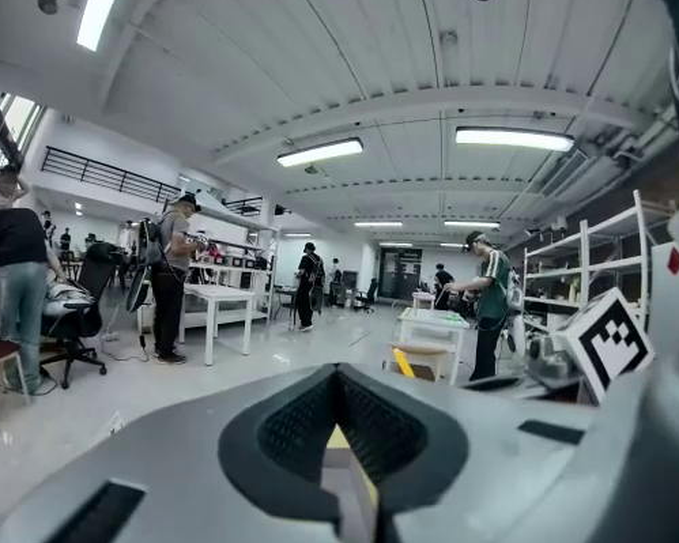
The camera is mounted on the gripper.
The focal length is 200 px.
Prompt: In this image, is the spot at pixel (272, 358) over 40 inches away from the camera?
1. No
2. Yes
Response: 2

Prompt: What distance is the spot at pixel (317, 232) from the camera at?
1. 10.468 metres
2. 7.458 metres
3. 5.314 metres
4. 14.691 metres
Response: 3

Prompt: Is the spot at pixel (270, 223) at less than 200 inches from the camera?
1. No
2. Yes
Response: 2

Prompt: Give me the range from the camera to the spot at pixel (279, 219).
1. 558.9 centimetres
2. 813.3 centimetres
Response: 1

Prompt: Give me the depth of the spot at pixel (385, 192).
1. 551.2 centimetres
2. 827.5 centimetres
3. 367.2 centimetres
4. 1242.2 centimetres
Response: 3

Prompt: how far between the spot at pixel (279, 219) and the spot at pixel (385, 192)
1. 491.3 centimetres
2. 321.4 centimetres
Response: 2

